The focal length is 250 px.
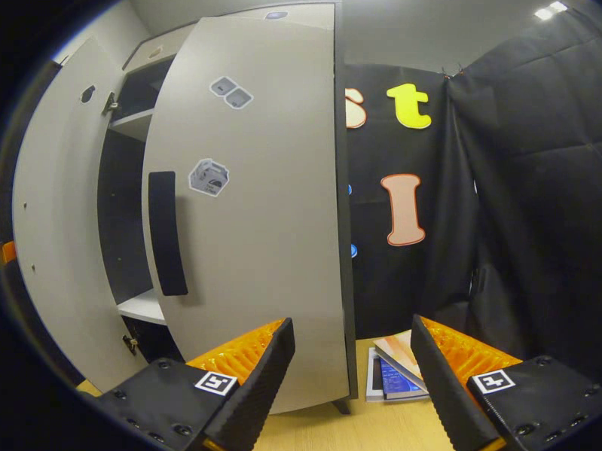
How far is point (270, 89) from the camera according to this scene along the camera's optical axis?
0.292 meters

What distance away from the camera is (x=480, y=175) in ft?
2.501

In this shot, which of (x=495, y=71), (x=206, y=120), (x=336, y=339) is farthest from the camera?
(x=495, y=71)

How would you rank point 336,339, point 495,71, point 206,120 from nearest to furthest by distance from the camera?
point 206,120 < point 336,339 < point 495,71

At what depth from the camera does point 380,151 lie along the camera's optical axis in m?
0.904

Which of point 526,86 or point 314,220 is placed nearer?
point 314,220

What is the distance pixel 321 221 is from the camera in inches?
12.88

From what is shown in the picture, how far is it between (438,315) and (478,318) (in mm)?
193

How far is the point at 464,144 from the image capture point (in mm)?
841

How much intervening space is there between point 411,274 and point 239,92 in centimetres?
93.2

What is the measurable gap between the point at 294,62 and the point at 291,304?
16.12 inches

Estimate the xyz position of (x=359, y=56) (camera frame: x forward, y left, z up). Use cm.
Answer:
(93.3, -24.3, 99.6)

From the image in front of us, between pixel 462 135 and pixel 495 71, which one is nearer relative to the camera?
pixel 495 71

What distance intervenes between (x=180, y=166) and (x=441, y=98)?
1221 millimetres

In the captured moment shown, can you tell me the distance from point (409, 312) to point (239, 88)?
1053 millimetres

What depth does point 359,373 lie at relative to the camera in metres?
0.582

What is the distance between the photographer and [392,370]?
0.508 m

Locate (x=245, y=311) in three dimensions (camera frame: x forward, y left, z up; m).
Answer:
(0.303, 0.079, -0.130)

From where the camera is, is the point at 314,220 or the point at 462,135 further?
the point at 462,135

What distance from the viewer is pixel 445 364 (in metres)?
0.075

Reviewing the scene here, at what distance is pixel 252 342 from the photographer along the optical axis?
0.386ft

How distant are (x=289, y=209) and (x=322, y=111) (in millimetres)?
168

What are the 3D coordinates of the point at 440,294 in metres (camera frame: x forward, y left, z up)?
(0.880, -0.589, -0.349)
